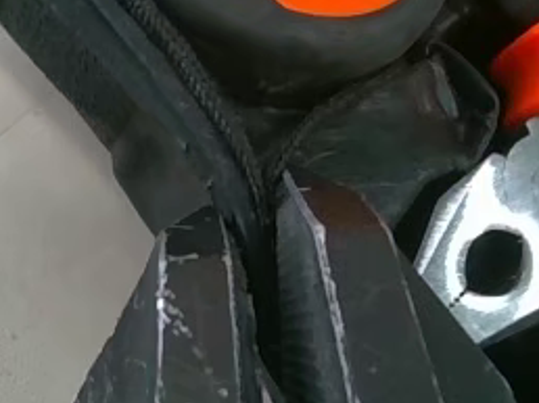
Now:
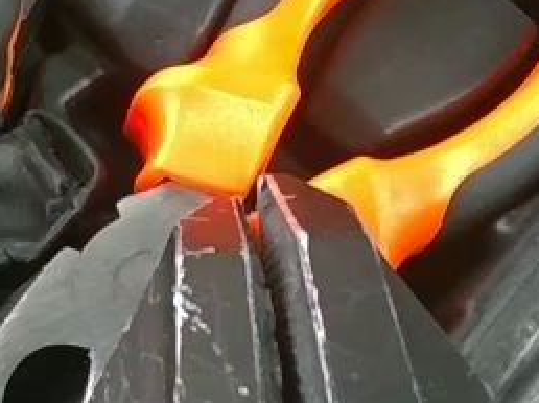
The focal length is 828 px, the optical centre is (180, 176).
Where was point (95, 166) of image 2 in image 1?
[493, 95]
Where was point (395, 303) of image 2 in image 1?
on the gripper
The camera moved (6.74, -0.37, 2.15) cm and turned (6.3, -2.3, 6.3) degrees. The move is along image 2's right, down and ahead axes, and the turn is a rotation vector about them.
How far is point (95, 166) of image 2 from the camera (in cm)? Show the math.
In image 1: (493, 95)
Lens distortion: small
Without the rotation = (493, 95) rotated by (-6.3, 2.3, -6.3) degrees = (523, 150)
Parallax in x = 523 − 95 = 428 px
Pixels from centre = 523 − 180 = 343 px
Depth = (focal length × move right − pixels from centre × move ahead) / parallax = (828 × 6.74 − 343 × 2.15) / 428 = (5580.72 − 737.45) / 428 = 4843.27 / 428 = 11.3 cm
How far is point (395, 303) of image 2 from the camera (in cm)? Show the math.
In image 1: it moves with the camera, so can't triangulate
Depth by eye ≈ 6.9 cm
